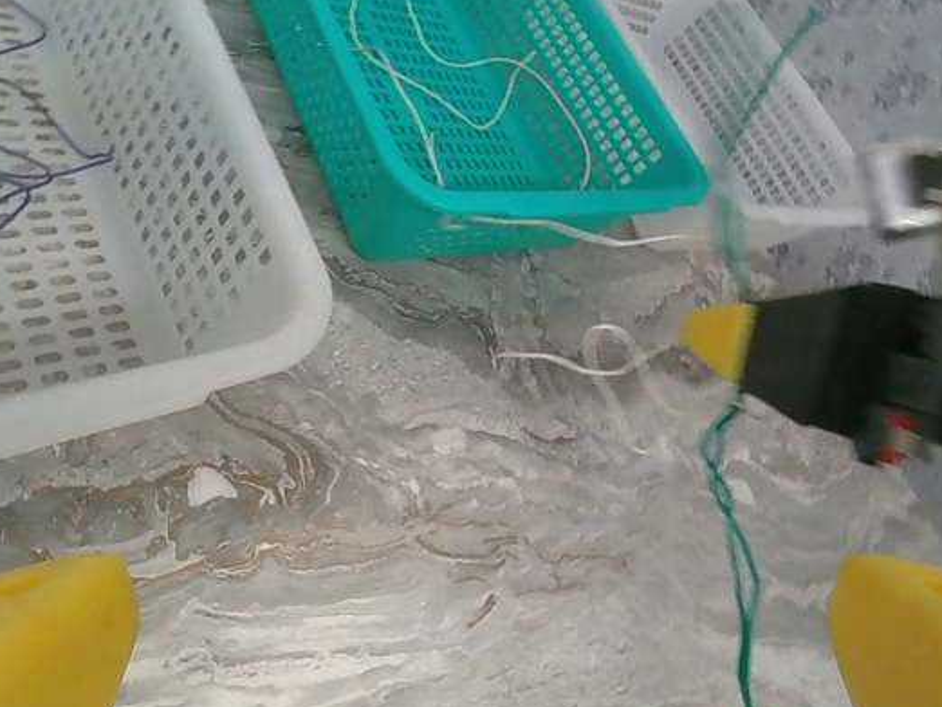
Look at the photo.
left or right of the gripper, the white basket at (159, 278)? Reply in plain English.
Left for the white basket at (159, 278).
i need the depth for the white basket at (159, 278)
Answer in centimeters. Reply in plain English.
That's 33.5 centimetres.
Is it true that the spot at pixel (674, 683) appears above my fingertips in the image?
No.
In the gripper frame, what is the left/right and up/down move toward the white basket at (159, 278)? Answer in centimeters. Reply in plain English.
You'd move 15.2 centimetres left and 5.1 centimetres down.
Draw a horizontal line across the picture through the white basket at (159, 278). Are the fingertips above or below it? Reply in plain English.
In the picture, the fingertips are below the white basket at (159, 278).
